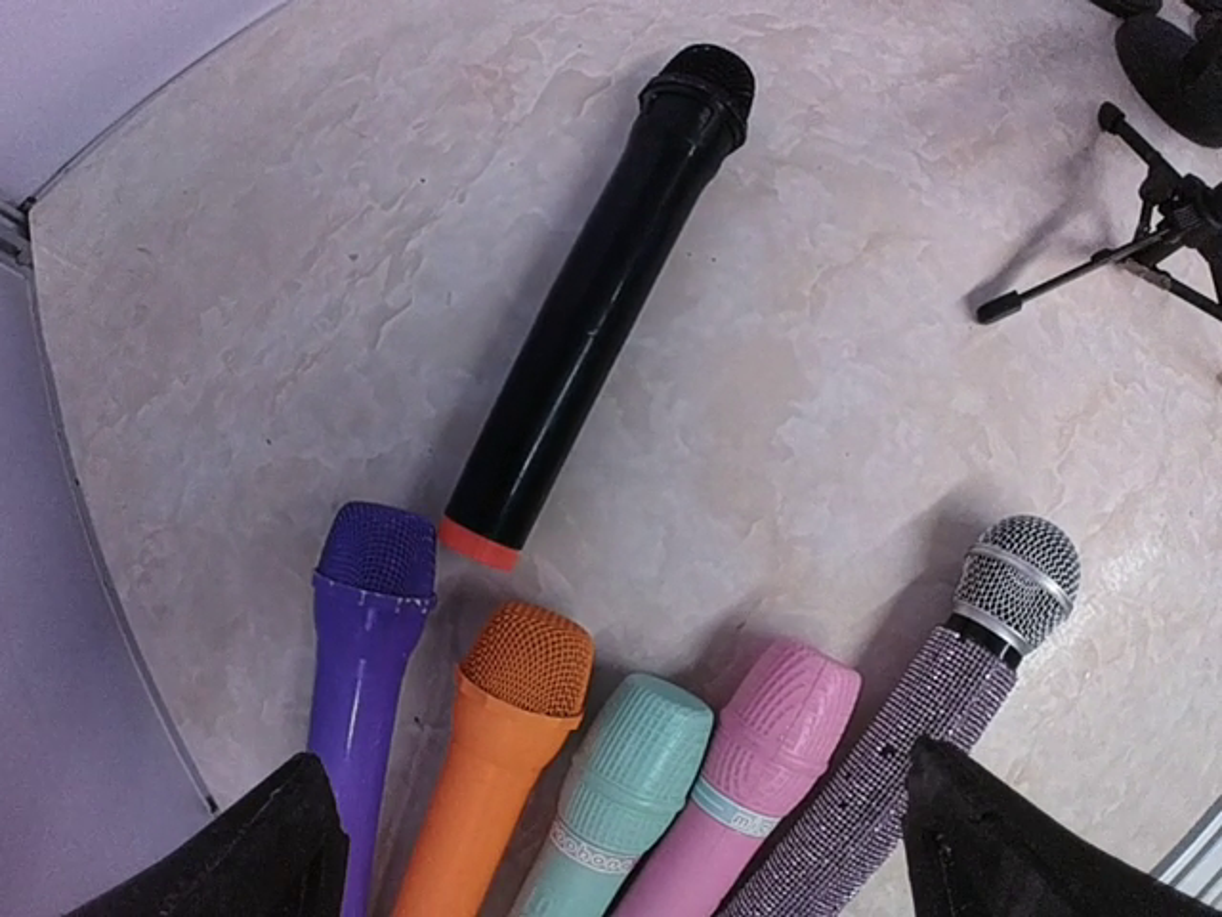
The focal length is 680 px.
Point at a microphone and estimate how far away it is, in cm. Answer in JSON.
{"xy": [690, 125], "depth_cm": 25.2}
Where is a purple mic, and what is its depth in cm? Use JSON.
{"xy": [375, 597], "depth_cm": 22.3}
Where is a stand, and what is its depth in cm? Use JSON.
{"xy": [1169, 199], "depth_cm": 21.9}
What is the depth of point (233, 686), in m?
0.266
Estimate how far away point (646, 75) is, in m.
0.305
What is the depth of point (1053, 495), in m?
0.263
